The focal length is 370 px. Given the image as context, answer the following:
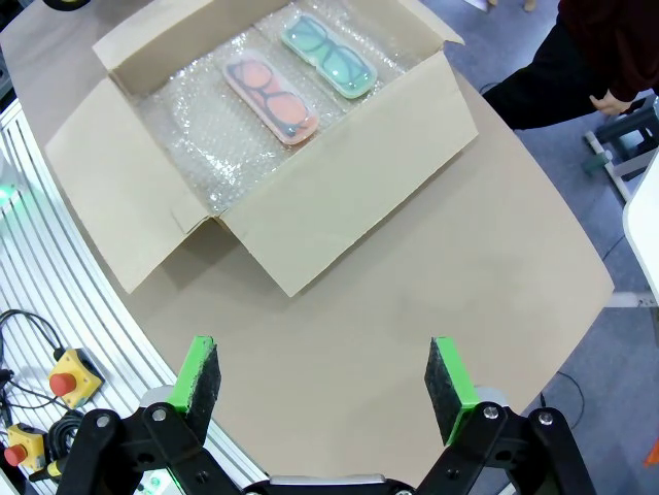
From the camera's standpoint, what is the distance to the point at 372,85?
46.9 cm

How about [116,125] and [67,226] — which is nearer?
[116,125]

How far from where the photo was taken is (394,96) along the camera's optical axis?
40.4 cm

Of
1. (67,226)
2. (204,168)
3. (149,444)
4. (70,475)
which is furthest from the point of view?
(67,226)

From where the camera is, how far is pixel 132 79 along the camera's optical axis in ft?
1.357

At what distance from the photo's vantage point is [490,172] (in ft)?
1.657

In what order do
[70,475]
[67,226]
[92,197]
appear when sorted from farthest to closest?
1. [67,226]
2. [92,197]
3. [70,475]

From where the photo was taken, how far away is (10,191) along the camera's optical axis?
576mm

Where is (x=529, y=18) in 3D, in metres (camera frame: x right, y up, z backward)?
(1.133, 1.342, -1.594)

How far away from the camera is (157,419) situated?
0.087m

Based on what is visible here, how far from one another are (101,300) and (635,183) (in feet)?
7.564

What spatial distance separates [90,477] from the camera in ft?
0.204

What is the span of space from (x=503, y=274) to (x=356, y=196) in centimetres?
24.3

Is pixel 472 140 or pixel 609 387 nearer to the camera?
pixel 472 140

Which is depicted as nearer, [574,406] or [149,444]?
[149,444]

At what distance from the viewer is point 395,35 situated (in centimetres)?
46.5

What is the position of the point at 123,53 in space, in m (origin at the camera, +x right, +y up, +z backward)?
(-0.273, 0.265, -0.386)

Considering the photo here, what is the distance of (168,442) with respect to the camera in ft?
0.260

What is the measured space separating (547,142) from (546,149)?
0.036 meters

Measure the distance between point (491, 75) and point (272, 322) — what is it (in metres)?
1.636

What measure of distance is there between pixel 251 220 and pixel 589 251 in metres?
0.526

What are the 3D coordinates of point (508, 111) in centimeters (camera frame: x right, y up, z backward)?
(59.4, 47.6, -108.5)

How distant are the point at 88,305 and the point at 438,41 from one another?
70.7cm
